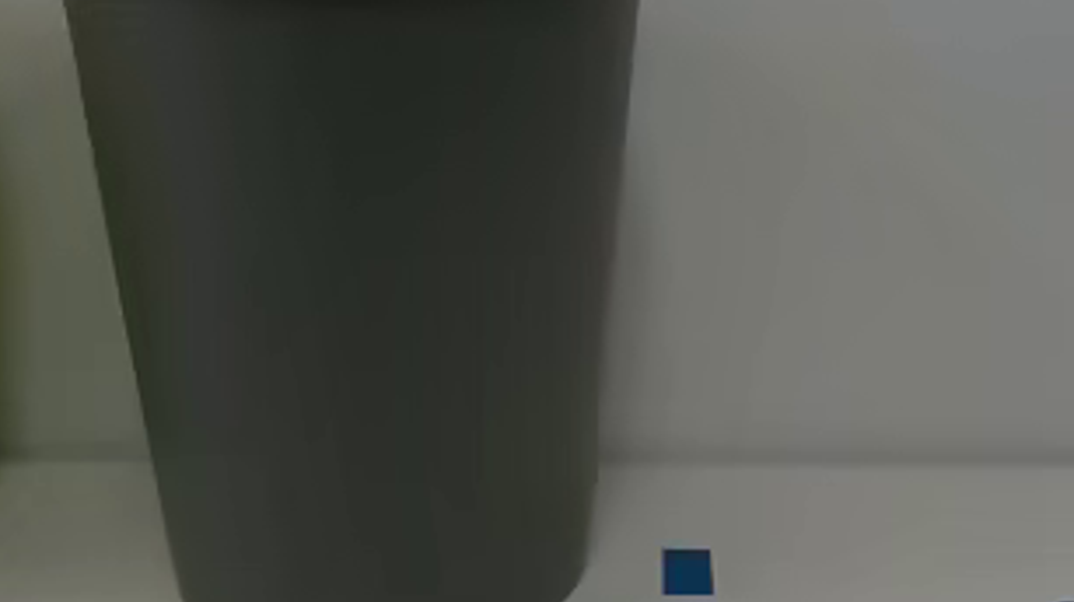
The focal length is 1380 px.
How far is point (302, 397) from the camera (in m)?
0.425
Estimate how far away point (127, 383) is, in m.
0.626
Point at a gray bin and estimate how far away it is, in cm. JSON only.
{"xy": [358, 313], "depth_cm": 41.5}
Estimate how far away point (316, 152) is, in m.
0.395
